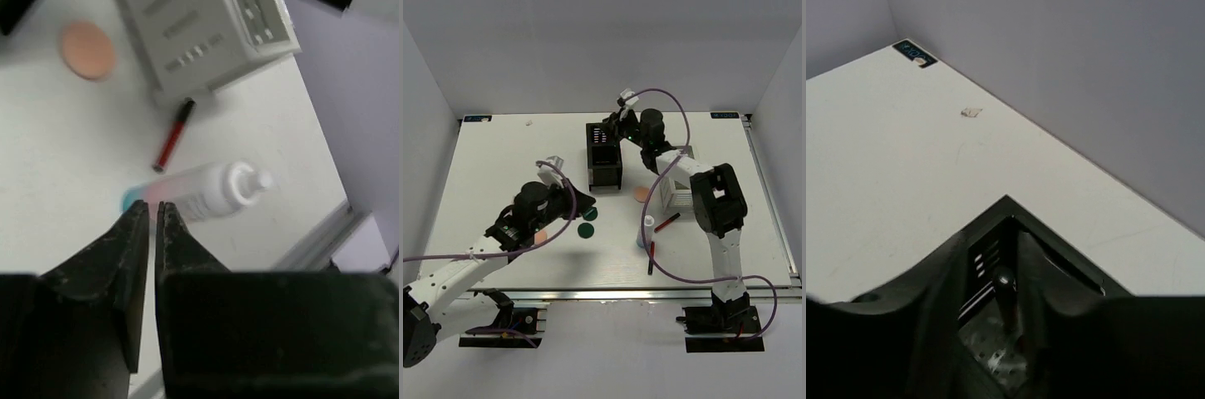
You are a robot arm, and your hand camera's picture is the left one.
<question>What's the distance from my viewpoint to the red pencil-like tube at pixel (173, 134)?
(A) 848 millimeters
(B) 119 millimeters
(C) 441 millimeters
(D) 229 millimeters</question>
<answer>C</answer>
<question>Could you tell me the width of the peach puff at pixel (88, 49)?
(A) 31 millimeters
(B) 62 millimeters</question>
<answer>B</answer>
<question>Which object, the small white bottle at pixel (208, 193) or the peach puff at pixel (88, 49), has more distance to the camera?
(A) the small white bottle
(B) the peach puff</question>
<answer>B</answer>
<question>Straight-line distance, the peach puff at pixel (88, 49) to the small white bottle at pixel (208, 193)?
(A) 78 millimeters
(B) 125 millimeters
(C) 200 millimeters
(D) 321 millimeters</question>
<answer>C</answer>
